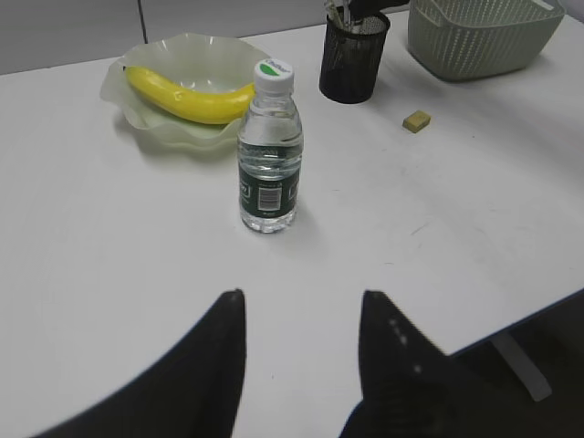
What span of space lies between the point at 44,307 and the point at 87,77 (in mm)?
365

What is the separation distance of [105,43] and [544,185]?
2.007 feet

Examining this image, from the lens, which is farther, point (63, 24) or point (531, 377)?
point (531, 377)

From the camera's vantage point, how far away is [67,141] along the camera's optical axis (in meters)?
0.53

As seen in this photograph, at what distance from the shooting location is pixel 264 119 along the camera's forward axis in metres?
0.36

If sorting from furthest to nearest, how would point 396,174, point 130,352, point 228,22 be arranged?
point 228,22 → point 396,174 → point 130,352

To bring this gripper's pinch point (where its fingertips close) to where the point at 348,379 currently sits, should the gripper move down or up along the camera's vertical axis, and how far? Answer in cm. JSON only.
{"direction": "down", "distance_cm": 10.5}

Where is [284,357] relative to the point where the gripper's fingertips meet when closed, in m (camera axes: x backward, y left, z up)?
(-0.245, 0.009, -0.091)

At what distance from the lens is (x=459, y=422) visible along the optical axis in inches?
2.52

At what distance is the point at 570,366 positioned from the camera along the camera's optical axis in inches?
44.06

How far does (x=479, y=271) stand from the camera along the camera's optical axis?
0.44 meters

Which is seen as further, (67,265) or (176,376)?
(67,265)

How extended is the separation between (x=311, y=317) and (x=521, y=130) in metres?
0.41

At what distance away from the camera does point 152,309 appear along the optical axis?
0.39 m

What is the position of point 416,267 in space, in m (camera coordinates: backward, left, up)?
(-0.435, -0.120, -0.064)

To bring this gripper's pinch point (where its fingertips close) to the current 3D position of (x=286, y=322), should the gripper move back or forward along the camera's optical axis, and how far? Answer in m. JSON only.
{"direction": "forward", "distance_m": 0.266}

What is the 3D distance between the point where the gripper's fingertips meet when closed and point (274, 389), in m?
0.25

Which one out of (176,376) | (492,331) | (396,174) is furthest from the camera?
(396,174)

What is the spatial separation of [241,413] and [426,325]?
173 millimetres

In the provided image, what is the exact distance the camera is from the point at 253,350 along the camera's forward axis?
0.37m

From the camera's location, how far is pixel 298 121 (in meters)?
0.38

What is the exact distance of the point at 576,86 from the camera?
2.275 feet

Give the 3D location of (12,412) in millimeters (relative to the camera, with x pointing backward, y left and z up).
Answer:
(-323, 200, -151)

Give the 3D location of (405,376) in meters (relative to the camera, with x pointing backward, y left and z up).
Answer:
(-0.078, -0.020, -0.030)

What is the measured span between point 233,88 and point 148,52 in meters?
0.12

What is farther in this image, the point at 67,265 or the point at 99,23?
the point at 99,23
